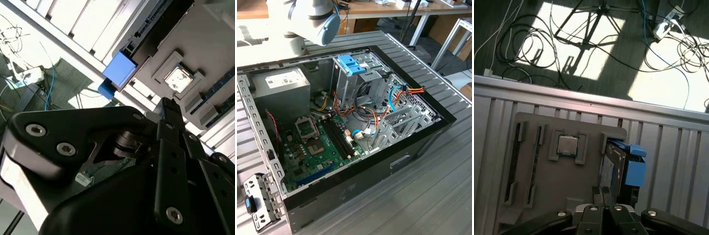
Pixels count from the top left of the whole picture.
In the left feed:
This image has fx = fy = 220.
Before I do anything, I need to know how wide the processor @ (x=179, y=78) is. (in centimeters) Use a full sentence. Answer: The real-world width of the processor @ (x=179, y=78) is close to 3 centimeters.
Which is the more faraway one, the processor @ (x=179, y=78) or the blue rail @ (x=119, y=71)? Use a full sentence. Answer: Of the processor @ (x=179, y=78) and the blue rail @ (x=119, y=71), the camera is farther from the processor.
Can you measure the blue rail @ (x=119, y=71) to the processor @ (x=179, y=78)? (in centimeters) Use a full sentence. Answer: distance from the blue rail @ (x=119, y=71) to the processor @ (x=179, y=78) is roughly 16 centimeters
